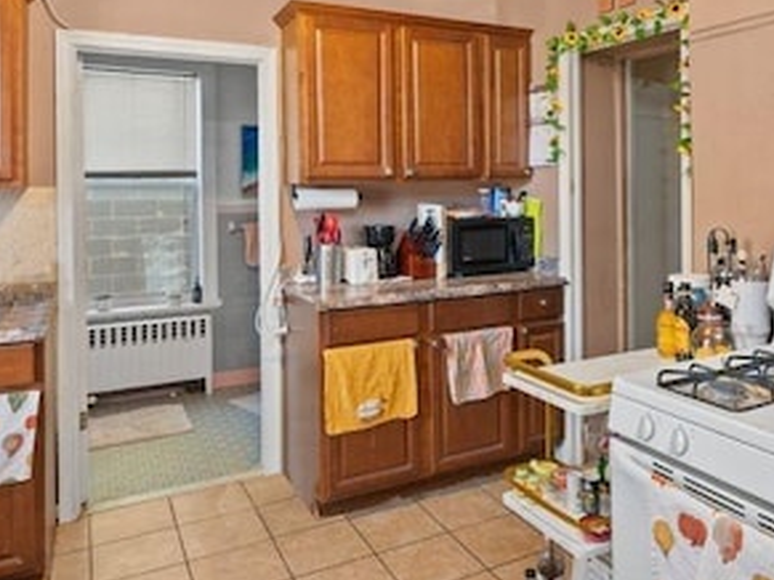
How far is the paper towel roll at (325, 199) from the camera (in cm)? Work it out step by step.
Opposite edges: (291, 198), (359, 200)
Physical size: about 33.2 cm
Apparent size = sqrt((359 - 291)^2 + (200 - 198)^2) = 68 px
Focal length: about 690 px
Distance from the camera = focal length * physical size / apparent size = 690 * 33.2 / 68 = 336.9 cm
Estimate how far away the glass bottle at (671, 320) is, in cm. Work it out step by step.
Opposite edges: (671, 280), (671, 360)
Physical size: about 22.9 cm
Apparent size = 360 - 280 = 80 px
Distance from the camera = focal length * physical size / apparent size = 690 * 22.9 / 80 = 197.5 cm
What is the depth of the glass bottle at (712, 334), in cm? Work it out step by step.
Opposite edges: (710, 301), (712, 358)
Physical size: about 16.1 cm
Apparent size = sqrt((712 - 710)^2 + (358 - 301)^2) = 57 px
Distance from the camera = focal length * physical size / apparent size = 690 * 16.1 / 57 = 194.9 cm
